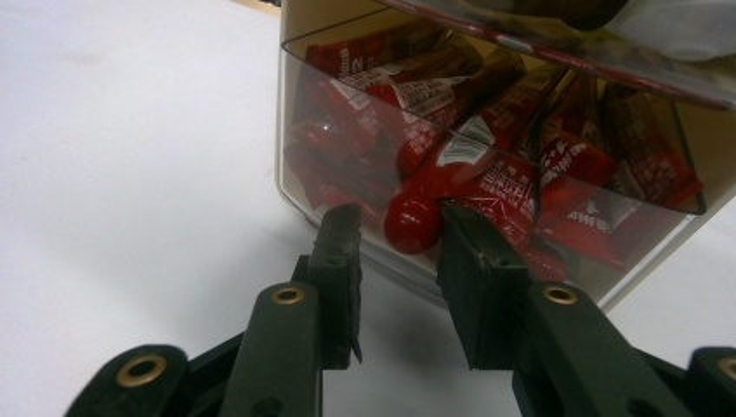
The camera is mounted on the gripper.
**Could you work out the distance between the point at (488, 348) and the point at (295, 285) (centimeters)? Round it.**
4cm.

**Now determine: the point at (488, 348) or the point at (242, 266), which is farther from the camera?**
The point at (242, 266).

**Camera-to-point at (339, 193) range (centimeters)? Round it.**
13cm.

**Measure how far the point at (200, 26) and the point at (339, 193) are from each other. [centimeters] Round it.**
28cm.

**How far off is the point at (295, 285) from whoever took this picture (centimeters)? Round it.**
7cm.

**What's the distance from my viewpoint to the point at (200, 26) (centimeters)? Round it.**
32cm.

